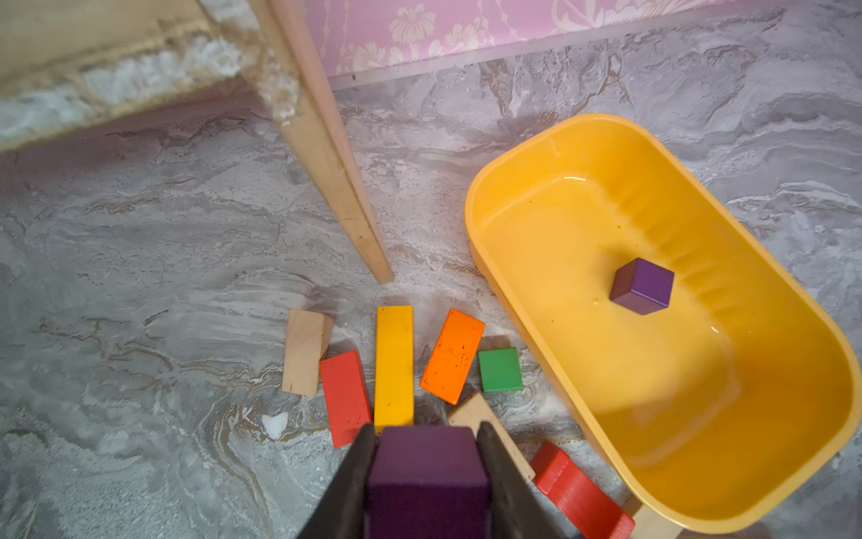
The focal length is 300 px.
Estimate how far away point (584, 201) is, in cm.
28.5
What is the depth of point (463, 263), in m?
0.274
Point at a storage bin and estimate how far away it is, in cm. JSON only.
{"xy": [582, 224], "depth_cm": 27.8}
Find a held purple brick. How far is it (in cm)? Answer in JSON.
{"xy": [426, 475], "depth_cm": 7.3}
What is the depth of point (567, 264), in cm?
26.6
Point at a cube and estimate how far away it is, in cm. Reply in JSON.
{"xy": [642, 285], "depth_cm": 22.8}
